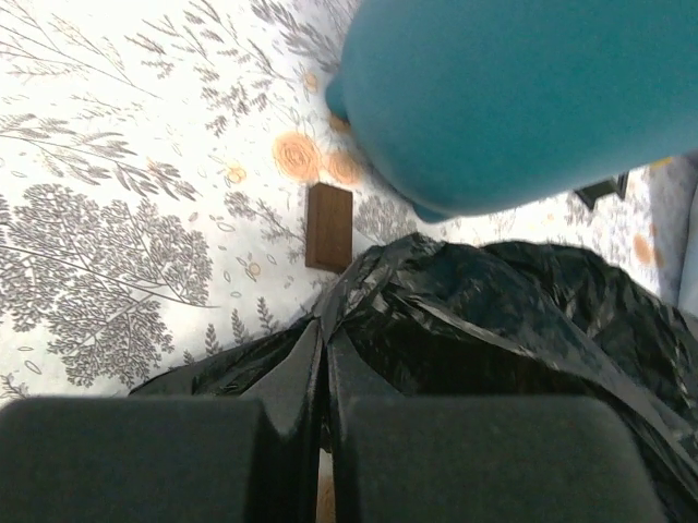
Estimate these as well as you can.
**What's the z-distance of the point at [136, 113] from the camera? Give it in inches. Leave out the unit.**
11.0

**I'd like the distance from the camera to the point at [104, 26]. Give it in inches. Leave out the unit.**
11.1

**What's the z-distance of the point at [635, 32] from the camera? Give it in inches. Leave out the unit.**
7.8

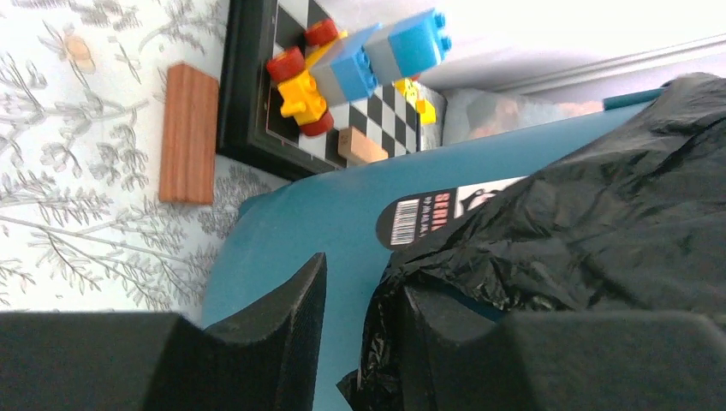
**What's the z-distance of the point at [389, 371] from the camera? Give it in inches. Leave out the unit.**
4.5

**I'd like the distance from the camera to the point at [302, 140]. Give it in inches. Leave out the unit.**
11.7

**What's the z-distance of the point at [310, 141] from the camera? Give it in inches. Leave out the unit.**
12.0

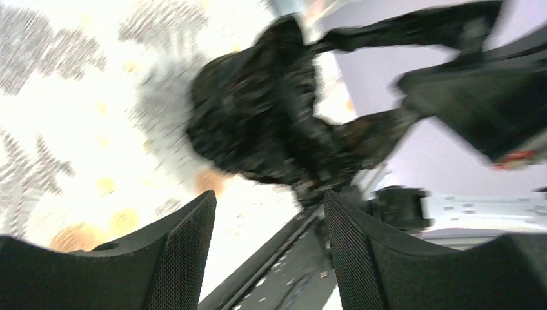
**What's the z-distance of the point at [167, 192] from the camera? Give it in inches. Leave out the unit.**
12.0

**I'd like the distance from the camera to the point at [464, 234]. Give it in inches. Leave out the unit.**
24.2

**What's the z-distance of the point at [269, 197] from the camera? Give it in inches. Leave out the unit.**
16.5

